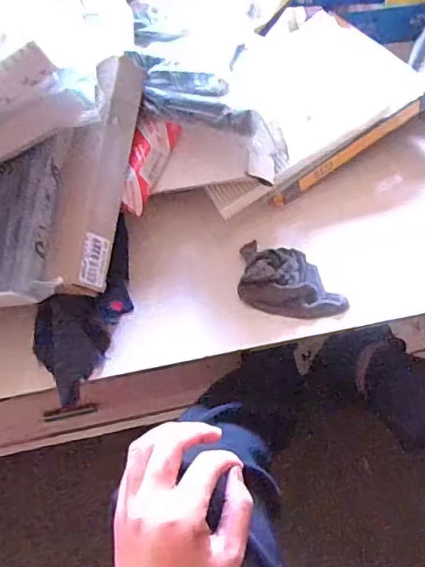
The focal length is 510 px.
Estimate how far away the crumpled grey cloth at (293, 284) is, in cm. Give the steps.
Endpoints: (238, 283), (349, 306)
Physical size ≈ 13.0 cm
Apparent size = √((349 - 238)² + (306 - 283)²) = 113 px
Depth = focal length · physical size / apparent size = 510 · 13.0 / 113 = 58.7 cm
